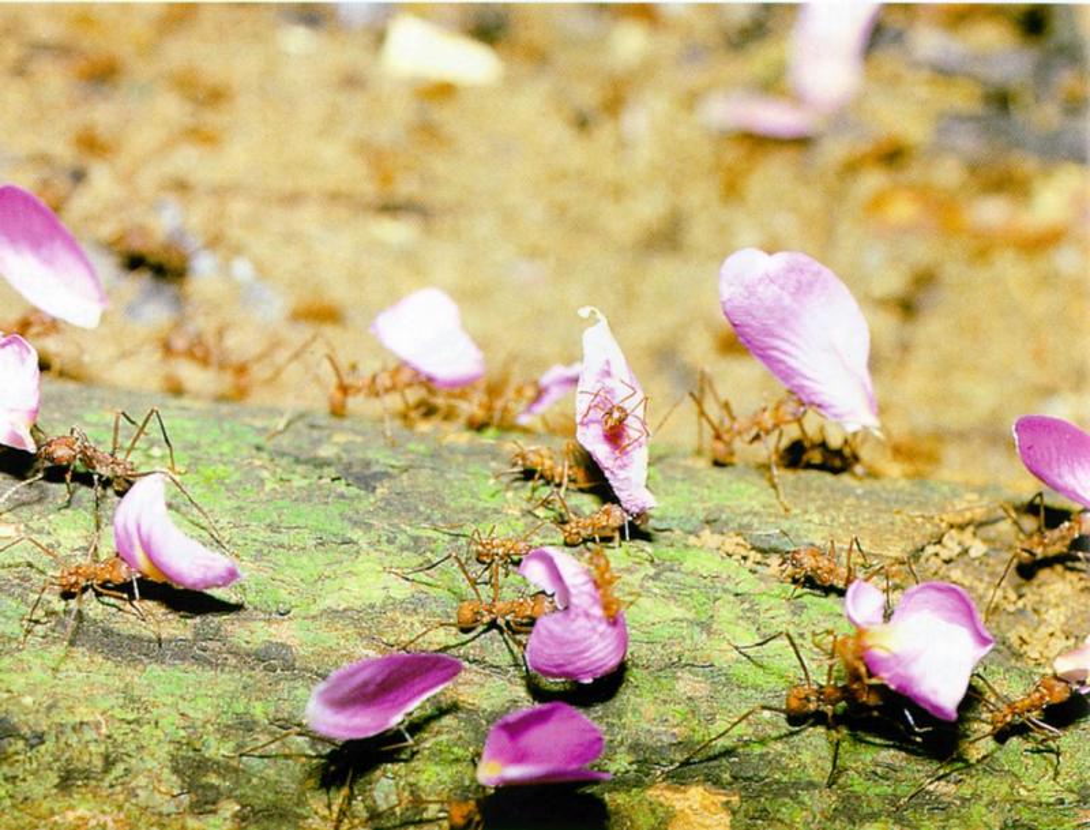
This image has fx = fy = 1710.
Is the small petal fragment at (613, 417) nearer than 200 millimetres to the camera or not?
Yes

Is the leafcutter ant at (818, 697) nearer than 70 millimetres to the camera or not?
No

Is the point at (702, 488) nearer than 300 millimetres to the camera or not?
Yes

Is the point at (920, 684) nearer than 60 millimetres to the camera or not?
No

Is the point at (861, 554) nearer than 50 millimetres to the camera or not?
No

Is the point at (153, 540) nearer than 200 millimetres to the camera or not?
Yes

